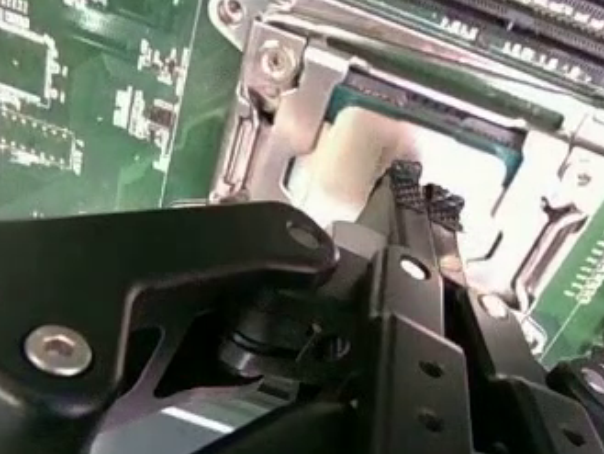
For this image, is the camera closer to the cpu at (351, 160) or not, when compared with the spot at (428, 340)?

no

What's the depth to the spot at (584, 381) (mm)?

114 mm

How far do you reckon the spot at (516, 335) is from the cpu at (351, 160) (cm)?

5.8 cm

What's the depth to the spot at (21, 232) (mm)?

86 mm

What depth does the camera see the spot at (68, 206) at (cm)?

19.3 cm

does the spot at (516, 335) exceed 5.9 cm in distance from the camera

yes

